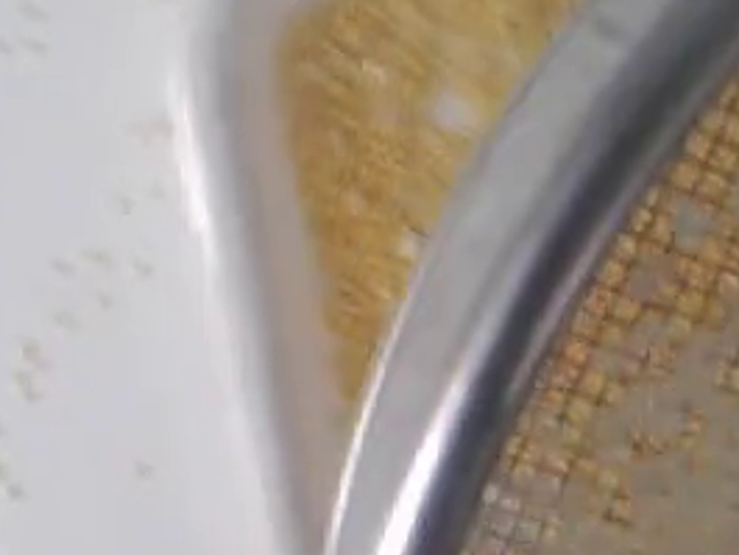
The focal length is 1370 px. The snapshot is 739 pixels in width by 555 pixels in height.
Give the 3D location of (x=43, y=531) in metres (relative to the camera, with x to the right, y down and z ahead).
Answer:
(-0.046, 0.036, 0.192)

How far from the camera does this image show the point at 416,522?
87mm

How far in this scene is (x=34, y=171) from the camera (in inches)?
7.45

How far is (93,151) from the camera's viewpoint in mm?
190

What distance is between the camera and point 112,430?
0.634 ft

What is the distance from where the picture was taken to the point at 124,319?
19.2 centimetres

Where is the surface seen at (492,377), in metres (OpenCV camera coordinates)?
(0.008, 0.006, 0.085)

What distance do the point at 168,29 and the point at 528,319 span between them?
0.117m

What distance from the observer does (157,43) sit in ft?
0.623

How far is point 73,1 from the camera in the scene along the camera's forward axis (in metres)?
0.188

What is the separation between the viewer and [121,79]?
7.46 inches

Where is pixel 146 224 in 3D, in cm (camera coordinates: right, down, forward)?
(-3.1, -0.7, 19.2)

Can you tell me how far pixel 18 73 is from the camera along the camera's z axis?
18.8 cm
